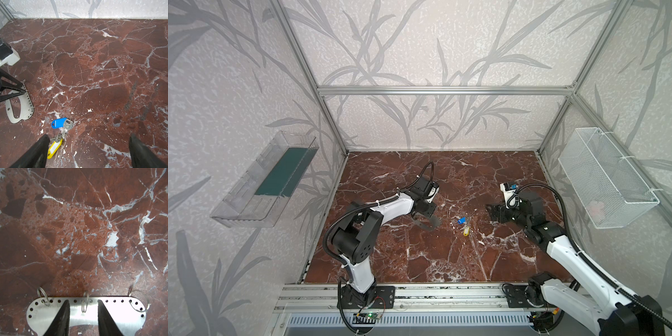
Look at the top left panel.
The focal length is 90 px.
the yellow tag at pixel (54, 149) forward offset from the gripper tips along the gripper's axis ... 0.076 meters
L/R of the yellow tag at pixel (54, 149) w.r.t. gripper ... Left
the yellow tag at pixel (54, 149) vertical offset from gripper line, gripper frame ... Down 0.146 meters
